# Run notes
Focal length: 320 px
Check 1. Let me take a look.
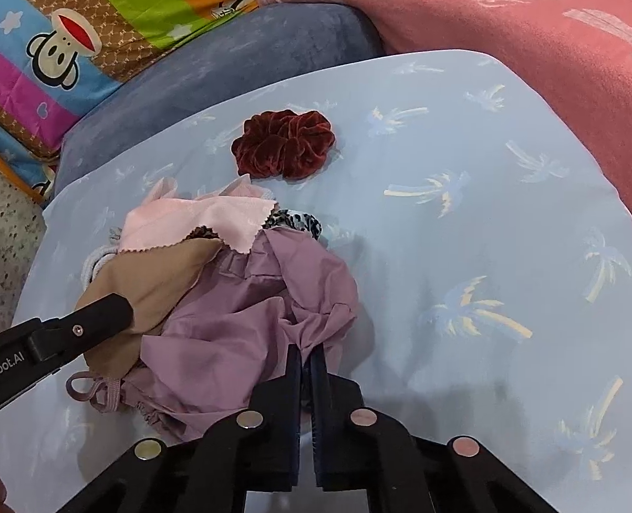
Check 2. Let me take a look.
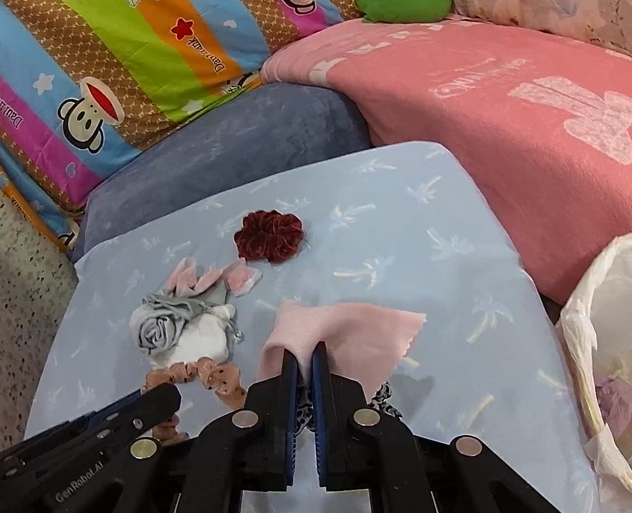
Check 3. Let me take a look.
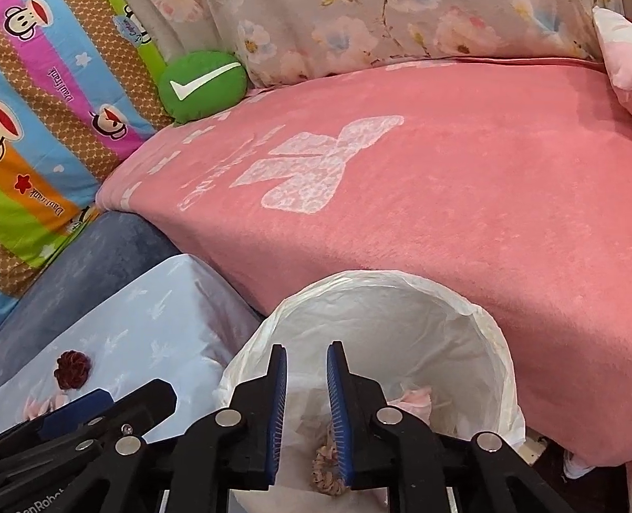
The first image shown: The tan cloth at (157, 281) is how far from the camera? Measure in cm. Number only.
14.4
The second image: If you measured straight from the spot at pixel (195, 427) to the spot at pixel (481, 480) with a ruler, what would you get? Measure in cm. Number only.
25.9
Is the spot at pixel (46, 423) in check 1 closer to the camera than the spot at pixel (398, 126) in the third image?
Yes.
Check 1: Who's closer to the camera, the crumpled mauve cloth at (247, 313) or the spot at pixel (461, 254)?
crumpled mauve cloth at (247, 313)
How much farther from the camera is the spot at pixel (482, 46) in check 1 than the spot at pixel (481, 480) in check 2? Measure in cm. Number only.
26.9
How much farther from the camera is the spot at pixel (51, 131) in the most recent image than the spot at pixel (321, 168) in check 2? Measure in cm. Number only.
29.5
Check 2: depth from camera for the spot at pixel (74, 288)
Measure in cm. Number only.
77.0
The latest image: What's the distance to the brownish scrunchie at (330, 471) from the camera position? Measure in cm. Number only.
33.0
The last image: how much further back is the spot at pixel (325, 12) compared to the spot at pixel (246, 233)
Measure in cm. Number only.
30.4
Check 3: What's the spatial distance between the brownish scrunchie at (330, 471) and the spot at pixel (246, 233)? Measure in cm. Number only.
32.5
